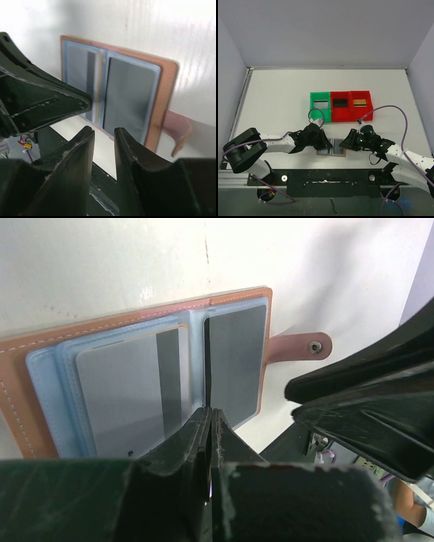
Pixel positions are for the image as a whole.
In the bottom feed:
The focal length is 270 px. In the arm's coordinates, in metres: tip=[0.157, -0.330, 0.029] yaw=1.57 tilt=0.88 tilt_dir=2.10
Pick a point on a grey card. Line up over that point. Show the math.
Grey card: at (121, 397)
Spot straight below the gripper: (194, 401)
Error right in the image ≈ -0.045 m
Error up in the image ≈ 0.023 m
Image right, in the arm's axes = (cos(yaw), sin(yaw)) = (cos(1.57), sin(1.57)) = (0.001, 1.000)
Image up, in the arm's axes = (-sin(yaw), cos(yaw)) = (-1.000, 0.001)
Move = error right × image right + error up × image up = -0.045 × (0.001, 1.000) + 0.023 × (-1.000, 0.001) = (-0.023, -0.045) m
Goal = tip + move = (0.157, -0.330) + (-0.023, -0.045) = (0.134, -0.375) m
Distance to move = √((-0.023)² + (-0.045)²) = 0.051 m
Lined up to begin with (within 0.02 m)? 0.051 ≥ 0.02, so no
